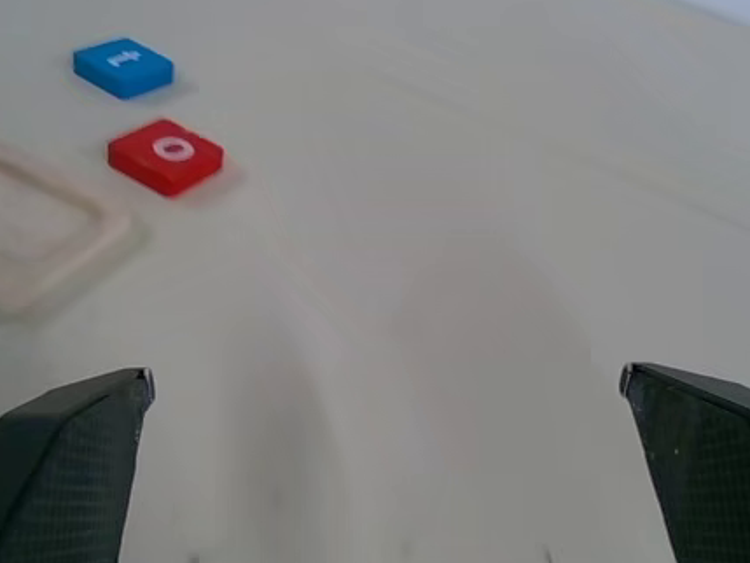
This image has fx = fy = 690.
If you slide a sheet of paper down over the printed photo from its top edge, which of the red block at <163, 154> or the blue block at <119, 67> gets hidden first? the blue block
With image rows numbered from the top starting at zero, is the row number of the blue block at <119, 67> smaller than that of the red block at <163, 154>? yes
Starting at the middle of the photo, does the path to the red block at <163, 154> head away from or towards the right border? away from
